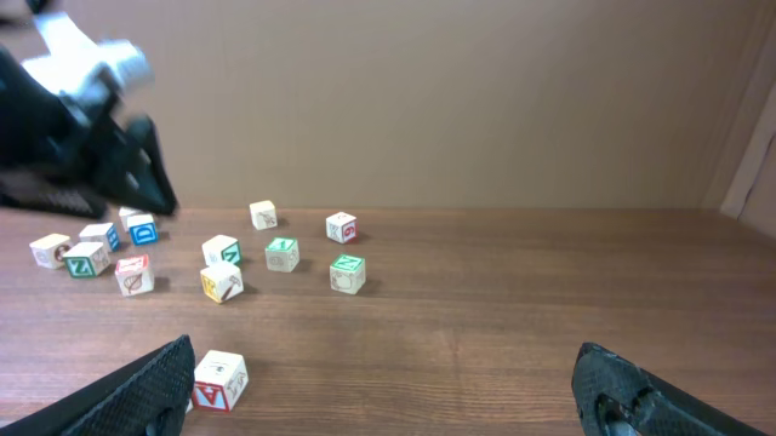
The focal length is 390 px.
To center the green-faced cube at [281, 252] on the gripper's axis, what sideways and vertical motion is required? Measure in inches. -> left by 4.8in and down by 6.2in
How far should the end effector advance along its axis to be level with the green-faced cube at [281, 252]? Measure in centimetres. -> 32.7cm
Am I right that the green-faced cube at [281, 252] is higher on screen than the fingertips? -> yes
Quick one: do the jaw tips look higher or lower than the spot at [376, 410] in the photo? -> higher
